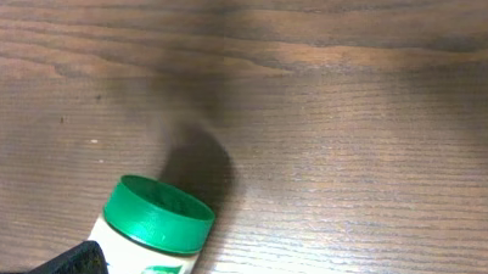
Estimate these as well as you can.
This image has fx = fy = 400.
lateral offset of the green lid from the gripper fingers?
8 cm to the left
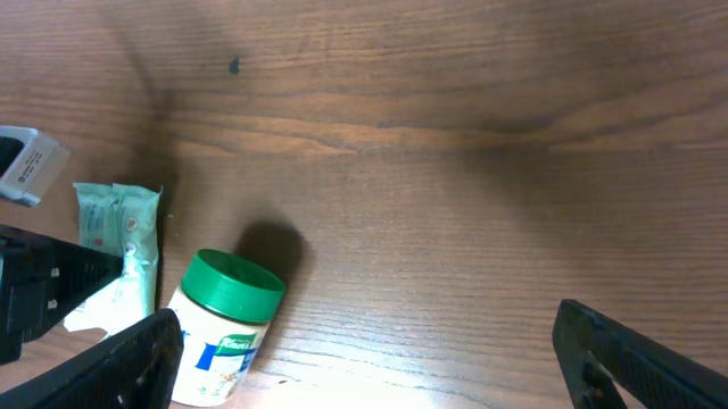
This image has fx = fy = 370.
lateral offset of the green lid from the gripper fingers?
8 cm to the left
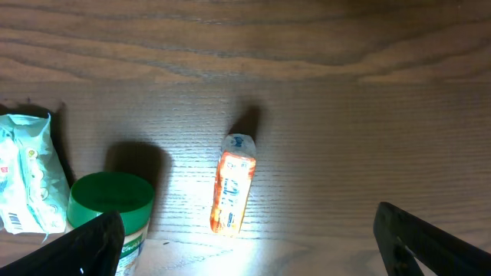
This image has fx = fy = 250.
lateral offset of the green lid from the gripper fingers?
12 cm to the left
